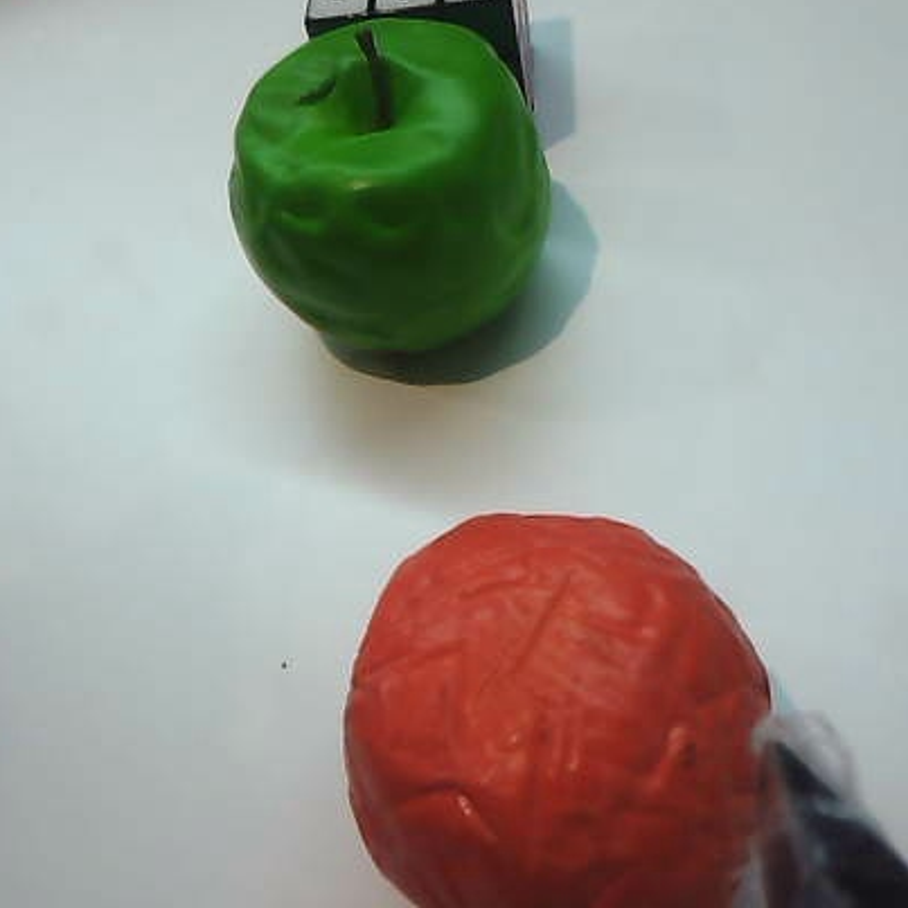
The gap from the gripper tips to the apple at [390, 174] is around 15.0 cm.
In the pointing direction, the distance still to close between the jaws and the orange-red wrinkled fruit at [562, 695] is 4.0 cm.
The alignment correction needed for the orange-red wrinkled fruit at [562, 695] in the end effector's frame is 2.3 cm right and 3.6 cm down.
